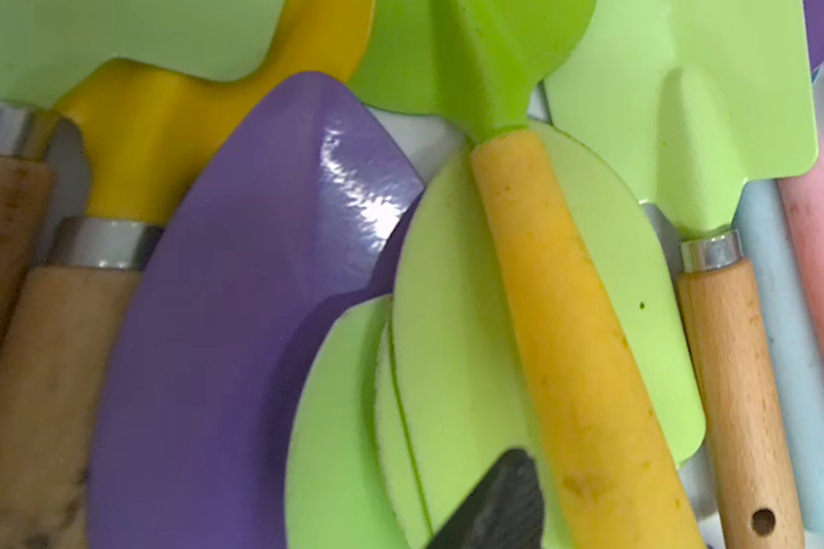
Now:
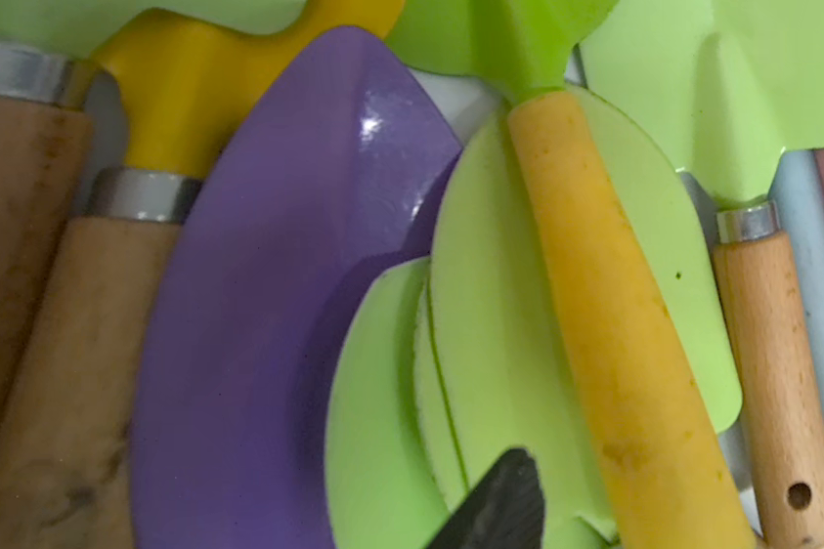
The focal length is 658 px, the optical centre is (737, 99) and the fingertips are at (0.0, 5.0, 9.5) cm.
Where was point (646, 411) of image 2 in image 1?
[605, 442]
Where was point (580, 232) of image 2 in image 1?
[541, 268]
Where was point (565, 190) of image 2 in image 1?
[527, 225]
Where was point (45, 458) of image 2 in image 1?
[2, 506]
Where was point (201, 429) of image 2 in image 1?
[160, 473]
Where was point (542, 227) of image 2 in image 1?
[505, 263]
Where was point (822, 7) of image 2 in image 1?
[781, 40]
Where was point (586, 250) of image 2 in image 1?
[548, 285]
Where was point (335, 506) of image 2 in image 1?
[295, 546]
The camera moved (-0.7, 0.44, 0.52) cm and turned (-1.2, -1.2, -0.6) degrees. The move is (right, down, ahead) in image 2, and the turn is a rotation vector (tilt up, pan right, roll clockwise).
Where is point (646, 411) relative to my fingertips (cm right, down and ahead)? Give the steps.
In image 1: (605, 442)
Lens distortion: small
With the camera's turn undone = (605, 442) rotated by (1.2, 1.2, 0.6) degrees = (617, 422)
Disparity in x = 617 - 646 = -29 px
Pixels from centre = 617 - 737 = -120 px
Depth = (focal length × move right - pixels from centre × move ahead) / disparity = (658 × (-0.7) - (-120) × 0.52) / (-29) = (-460.6 - (-62.4)) / (-29) = -398.2 / (-29) = 13.7 cm
Right of the camera ≈ -1.9 cm
Down from the camera ≈ 6.1 cm
From the fingertips = (right, down, depth) - fingertips = (-1.9, 6.1, 13.7) - (0.0, 5.0, 9.5) = (-1.9, 1.1, 4.2) cm
Between the fingers? no
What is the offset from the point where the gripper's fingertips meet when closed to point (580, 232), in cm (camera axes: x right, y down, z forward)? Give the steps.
In image 1: (541, 268)
Lens distortion: small
With the camera's turn undone = (541, 268) rotated by (1.2, 1.2, 0.6) degrees = (555, 250)
Disparity in x = 555 - 580 = -25 px
Pixels from centre = 555 - 737 = -182 px
Depth = (focal length × move right - pixels from centre × move ahead) / disparity = (658 × (-0.7) - (-182) × 0.52) / (-25) = (-460.6 - (-94.64)) / (-25) = -365.96 / (-25) = 14.6 cm
Right of the camera ≈ -3.5 cm
Down from the camera ≈ 2.8 cm
From the fingertips = (right, down, depth) - fingertips = (-3.5, 2.8, 14.6) - (0.0, 5.0, 9.5) = (-3.5, -2.2, 5.1) cm
Between the fingers? no
